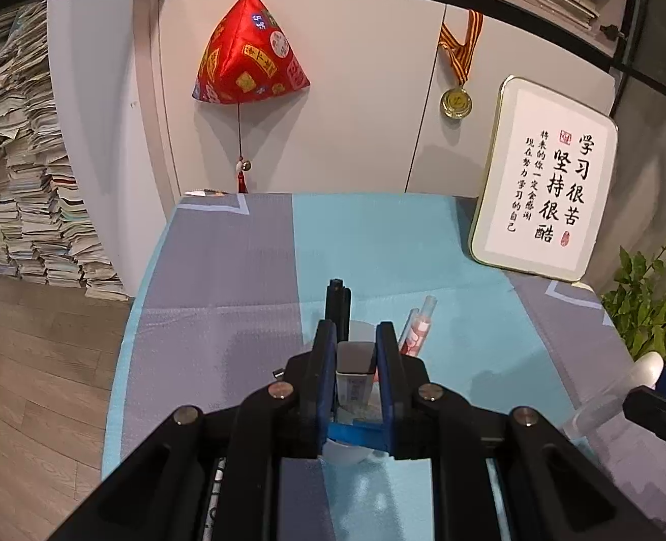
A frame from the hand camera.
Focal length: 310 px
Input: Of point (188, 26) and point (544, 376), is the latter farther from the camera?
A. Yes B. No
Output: B. No
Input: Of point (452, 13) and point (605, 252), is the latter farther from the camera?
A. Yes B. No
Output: A. Yes
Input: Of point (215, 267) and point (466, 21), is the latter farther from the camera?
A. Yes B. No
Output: A. Yes
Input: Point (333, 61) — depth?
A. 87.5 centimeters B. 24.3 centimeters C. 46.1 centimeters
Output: C. 46.1 centimeters
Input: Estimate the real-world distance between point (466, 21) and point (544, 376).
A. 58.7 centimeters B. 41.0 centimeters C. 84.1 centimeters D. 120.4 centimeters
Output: A. 58.7 centimeters
